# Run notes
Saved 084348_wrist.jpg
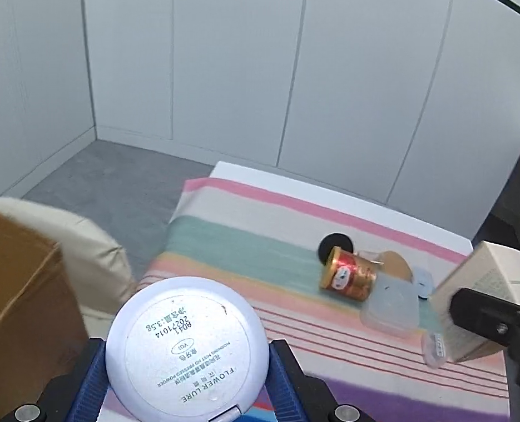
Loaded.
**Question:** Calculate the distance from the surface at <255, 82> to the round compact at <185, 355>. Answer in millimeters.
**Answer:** I'd say 1217mm.

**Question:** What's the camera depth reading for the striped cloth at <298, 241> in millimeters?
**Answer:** Estimated at 505mm.

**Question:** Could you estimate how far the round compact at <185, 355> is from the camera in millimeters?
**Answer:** 100mm, roughly.

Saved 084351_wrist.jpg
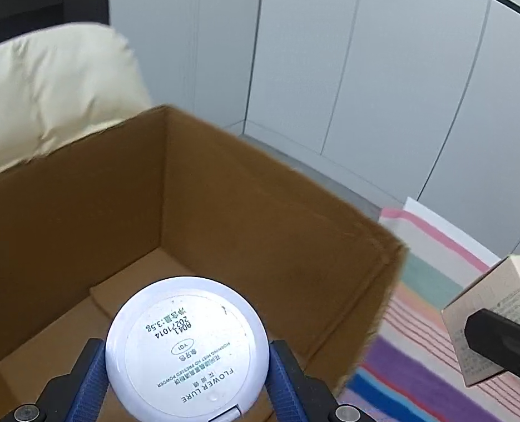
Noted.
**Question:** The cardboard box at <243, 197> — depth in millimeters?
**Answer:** Approximately 343mm.

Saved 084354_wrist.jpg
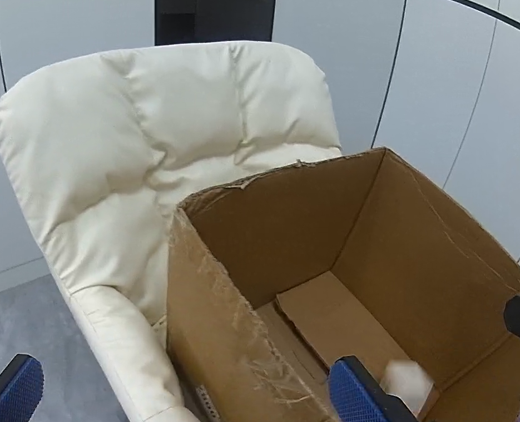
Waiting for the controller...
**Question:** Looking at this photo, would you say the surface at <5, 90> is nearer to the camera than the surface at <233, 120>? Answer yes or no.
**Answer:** No

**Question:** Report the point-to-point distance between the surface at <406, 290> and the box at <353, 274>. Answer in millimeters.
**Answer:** Estimated: 90mm.

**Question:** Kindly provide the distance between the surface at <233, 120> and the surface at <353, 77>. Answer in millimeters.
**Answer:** About 1000mm.

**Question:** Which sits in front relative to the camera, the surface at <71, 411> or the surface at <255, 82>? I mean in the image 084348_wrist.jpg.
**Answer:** The closer one is the surface at <71, 411>.

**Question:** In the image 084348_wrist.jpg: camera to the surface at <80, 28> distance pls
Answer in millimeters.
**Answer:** Depth: 1173mm.

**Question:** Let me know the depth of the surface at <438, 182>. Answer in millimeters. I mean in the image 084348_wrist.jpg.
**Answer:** Looks like 1204mm.

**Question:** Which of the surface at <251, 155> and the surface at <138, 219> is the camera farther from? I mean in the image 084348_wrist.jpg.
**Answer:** Probably the surface at <251, 155>.

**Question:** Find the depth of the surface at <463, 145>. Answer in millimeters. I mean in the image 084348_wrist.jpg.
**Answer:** Estimated at 1087mm.

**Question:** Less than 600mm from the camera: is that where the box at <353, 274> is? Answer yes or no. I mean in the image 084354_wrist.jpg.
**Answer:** Yes

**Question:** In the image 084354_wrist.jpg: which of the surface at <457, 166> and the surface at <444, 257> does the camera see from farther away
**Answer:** It would be the surface at <457, 166>.

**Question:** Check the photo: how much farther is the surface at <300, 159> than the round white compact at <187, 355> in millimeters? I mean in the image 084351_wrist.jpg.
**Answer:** Approximately 1500mm.

